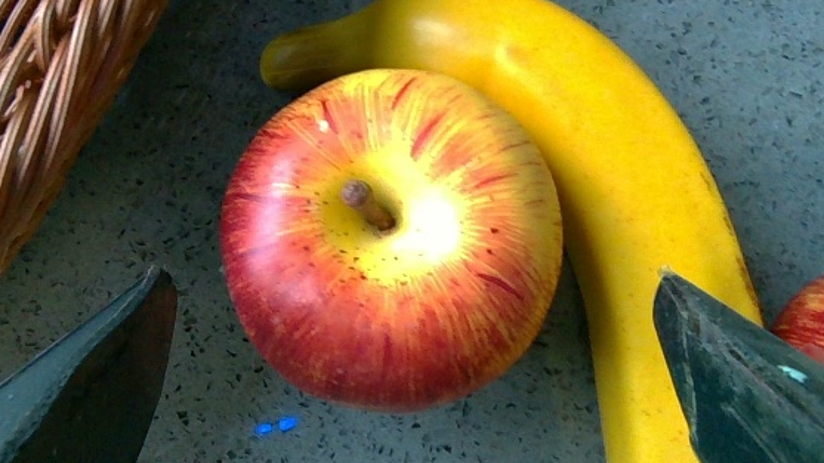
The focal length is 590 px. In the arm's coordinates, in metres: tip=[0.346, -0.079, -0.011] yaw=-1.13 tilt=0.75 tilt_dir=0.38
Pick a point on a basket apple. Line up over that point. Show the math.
Basket apple: pixel (394, 235)
Where the gripper would land: (403, 289)
Gap right in the image ≈ 0.000 m
Gap up in the image ≈ 0.011 m
Image right, in the arm's axes = (cos(yaw), sin(yaw)) = (cos(-1.13), sin(-1.13)) = (0.427, -0.904)
Image up, in the arm's axes = (-sin(yaw), cos(yaw)) = (0.904, 0.427)
Move = gap right · image right + gap up · image up = 0.000 · (0.427, -0.904) + 0.011 · (0.904, 0.427) = (0.010, 0.005) m
Goal = tip + move = (0.346, -0.079) + (0.010, 0.005) = (0.356, -0.074) m
Length of the move = √(0.010² + 0.005²) = 0.011 m
Already lined up (within 0.02 m)? 0.011 < 0.02, so yes
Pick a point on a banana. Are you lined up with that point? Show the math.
Banana: pixel (641, 198)
Where the gripper would land: (403, 289)
Gap right in the image ≈ 0.059 m
Gap up in the image ≈ 0.022 m
Image right, in the arm's axes = (cos(yaw), sin(yaw)) = (cos(-1.13), sin(-1.13)) = (0.427, -0.904)
Image up, in the arm's axes = (-sin(yaw), cos(yaw)) = (0.904, 0.427)
Move = gap right · image right + gap up · image up = 0.059 · (0.427, -0.904) + 0.022 · (0.904, 0.427) = (0.045, -0.044) m
Goal = tip + move = (0.346, -0.079) + (0.045, -0.044) = (0.391, -0.123) m
Length of the move = √(0.045² + (-0.044)²) = 0.063 m
Lined up (within 0.02 m)? 0.063 ≥ 0.02, so no
